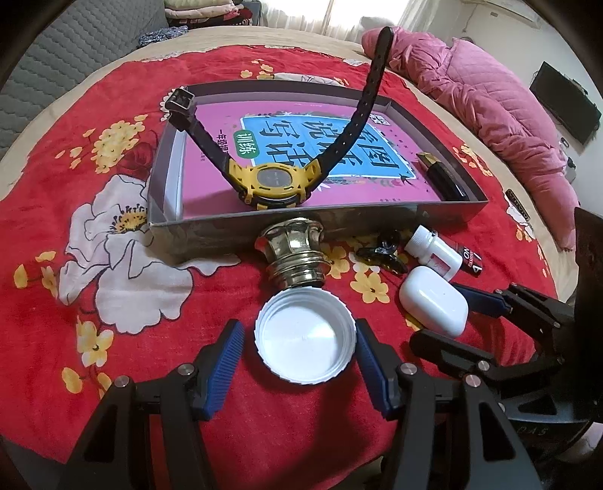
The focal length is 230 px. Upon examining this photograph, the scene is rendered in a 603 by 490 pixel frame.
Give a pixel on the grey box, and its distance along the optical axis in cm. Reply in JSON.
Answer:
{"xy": [207, 235], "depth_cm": 11.7}

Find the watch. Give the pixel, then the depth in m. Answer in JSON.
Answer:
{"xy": [271, 185], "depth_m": 0.144}

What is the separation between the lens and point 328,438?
9.7cm

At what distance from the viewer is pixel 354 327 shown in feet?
0.364

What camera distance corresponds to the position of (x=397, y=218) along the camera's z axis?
157mm

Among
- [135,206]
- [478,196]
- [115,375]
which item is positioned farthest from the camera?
[478,196]

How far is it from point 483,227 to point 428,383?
0.816 feet

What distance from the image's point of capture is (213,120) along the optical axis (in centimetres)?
20.3

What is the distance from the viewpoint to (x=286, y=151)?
191 millimetres

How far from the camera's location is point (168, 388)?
0.202 ft

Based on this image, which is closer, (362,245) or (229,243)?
(229,243)

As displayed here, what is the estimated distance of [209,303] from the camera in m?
0.118

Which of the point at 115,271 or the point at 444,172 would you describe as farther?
the point at 444,172

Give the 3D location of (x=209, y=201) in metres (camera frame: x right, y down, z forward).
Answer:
(-0.062, -0.043, 0.148)

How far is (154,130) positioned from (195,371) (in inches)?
8.87

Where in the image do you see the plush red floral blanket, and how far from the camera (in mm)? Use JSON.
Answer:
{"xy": [112, 301], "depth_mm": 96}

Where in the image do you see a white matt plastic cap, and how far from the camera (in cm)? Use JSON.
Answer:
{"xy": [305, 345], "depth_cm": 11.2}

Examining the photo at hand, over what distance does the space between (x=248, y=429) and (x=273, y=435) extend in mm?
13

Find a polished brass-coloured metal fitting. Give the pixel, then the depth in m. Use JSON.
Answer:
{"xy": [292, 250], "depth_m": 0.122}

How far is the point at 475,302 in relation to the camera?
0.473ft

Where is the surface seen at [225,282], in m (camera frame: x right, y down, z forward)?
(-0.041, 0.010, 0.125)

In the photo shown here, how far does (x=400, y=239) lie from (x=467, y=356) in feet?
0.333
